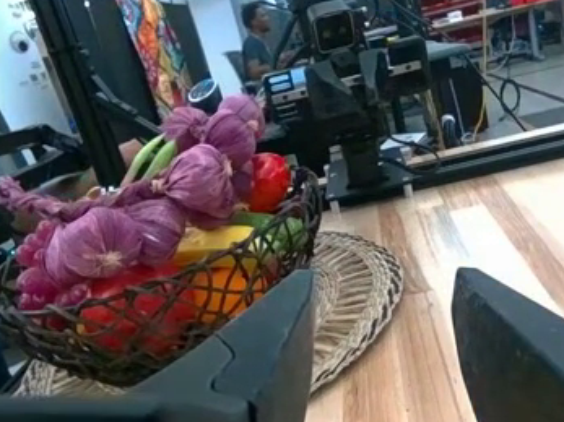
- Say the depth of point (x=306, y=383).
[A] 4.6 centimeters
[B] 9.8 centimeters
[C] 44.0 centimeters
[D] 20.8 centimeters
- [B] 9.8 centimeters
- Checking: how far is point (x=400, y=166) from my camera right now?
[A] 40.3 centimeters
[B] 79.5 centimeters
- [B] 79.5 centimeters
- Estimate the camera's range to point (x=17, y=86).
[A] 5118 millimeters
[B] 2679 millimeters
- [A] 5118 millimeters
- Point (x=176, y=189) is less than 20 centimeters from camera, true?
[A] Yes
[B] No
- [B] No
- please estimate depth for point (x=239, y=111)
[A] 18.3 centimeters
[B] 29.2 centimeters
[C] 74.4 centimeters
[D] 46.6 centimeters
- [D] 46.6 centimeters
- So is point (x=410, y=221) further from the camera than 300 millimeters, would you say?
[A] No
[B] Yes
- [B] Yes
